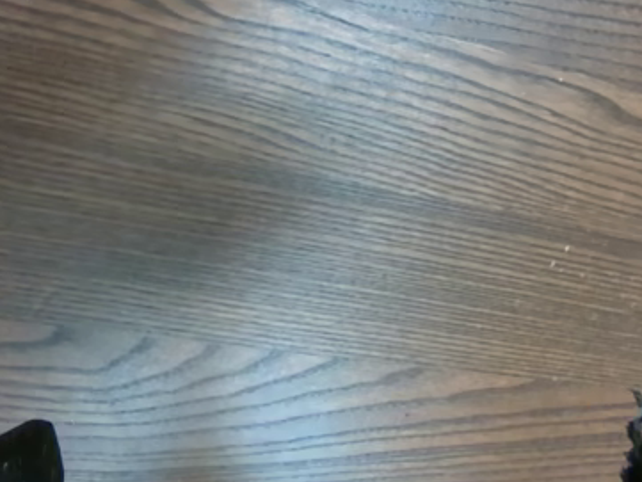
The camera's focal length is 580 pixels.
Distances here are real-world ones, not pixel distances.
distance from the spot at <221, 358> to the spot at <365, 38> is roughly 16.5 cm
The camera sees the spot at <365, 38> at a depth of 25.0 cm.
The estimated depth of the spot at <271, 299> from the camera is 28.1 cm.
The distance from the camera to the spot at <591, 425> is 34.0 cm.
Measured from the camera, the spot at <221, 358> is 28.7 cm away.
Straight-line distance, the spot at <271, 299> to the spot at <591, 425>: 21.5 cm.
